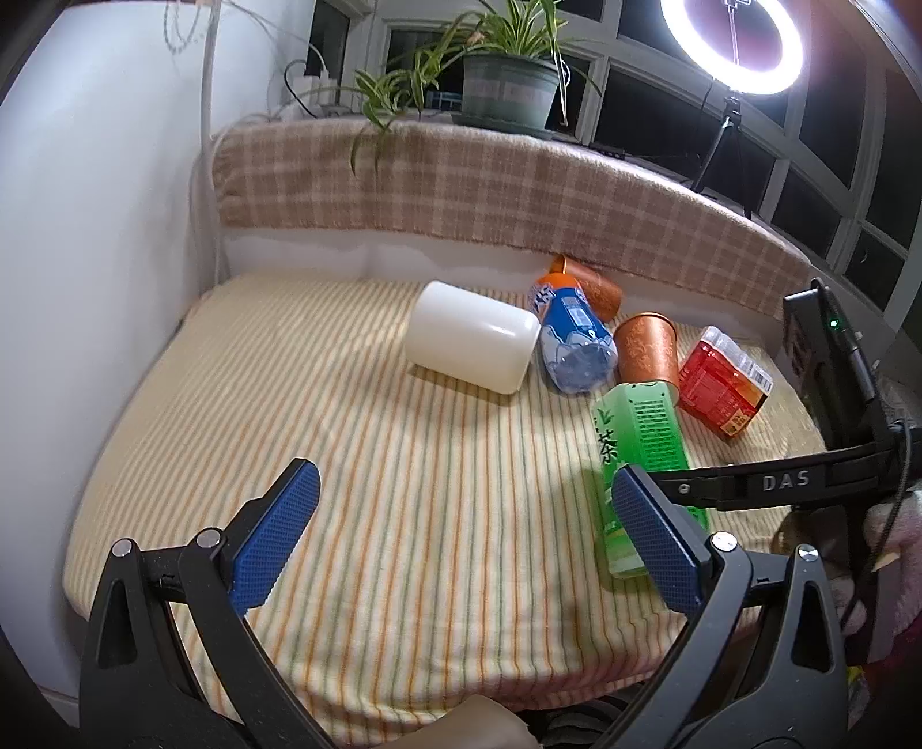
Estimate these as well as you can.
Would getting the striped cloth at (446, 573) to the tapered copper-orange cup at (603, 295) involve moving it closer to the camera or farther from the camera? Farther.
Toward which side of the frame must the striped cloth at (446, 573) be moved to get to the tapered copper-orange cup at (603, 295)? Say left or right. Right.
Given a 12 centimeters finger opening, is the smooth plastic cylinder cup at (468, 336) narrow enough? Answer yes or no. Yes.
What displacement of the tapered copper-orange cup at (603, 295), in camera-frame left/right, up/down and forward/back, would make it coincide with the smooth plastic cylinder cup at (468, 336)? Left: 16.0 centimeters, down: 6.1 centimeters, back: 11.9 centimeters.
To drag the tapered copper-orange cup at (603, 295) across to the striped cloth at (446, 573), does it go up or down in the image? Down.
